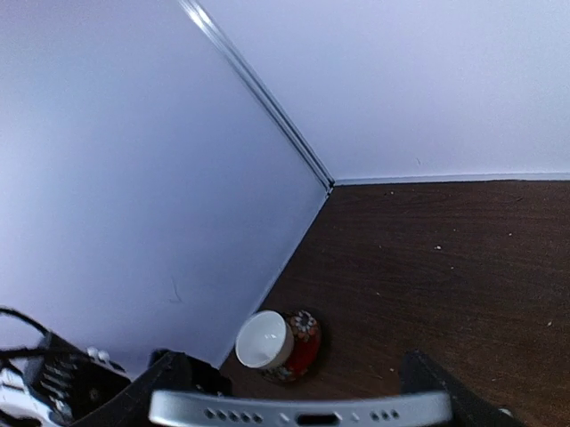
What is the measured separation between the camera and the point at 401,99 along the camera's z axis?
0.558 meters

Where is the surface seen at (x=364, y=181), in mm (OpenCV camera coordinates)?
(202, -80, 793)

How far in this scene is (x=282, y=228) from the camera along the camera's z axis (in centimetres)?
80.6

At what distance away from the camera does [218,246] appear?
0.685 m

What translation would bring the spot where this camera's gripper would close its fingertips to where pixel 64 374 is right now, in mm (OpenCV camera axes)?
(-121, 31, 20)

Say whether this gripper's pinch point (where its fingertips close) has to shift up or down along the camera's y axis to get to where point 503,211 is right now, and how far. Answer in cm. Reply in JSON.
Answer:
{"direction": "up", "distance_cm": 5.5}

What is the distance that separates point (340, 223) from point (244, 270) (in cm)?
26.2

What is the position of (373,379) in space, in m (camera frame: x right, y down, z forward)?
(0.133, 0.265, 0.414)

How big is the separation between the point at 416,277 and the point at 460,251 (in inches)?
3.70

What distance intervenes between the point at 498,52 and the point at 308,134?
1.734 ft

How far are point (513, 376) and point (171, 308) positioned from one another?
0.645m

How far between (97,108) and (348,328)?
0.647 metres

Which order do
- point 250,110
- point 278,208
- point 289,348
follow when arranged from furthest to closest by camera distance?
point 278,208 → point 250,110 → point 289,348

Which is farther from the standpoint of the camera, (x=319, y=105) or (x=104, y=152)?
(x=319, y=105)

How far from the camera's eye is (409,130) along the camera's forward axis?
60.5 cm

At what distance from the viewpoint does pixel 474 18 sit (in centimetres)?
34.7

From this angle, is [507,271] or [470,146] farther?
[470,146]

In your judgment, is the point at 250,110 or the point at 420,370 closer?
the point at 420,370

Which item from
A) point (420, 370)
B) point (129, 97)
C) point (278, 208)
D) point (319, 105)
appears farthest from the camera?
point (278, 208)

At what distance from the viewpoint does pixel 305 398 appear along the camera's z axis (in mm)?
456

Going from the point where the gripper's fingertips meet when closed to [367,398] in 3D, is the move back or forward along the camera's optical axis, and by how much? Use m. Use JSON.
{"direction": "forward", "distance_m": 0.303}

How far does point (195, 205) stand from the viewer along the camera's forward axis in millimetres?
650

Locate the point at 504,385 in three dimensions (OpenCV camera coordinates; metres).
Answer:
(0.287, 0.233, 0.285)

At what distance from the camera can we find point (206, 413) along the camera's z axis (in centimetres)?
6.1

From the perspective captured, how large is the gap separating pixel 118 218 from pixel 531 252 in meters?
0.755

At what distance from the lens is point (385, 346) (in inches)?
17.53

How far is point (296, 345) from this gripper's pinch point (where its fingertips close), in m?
0.493
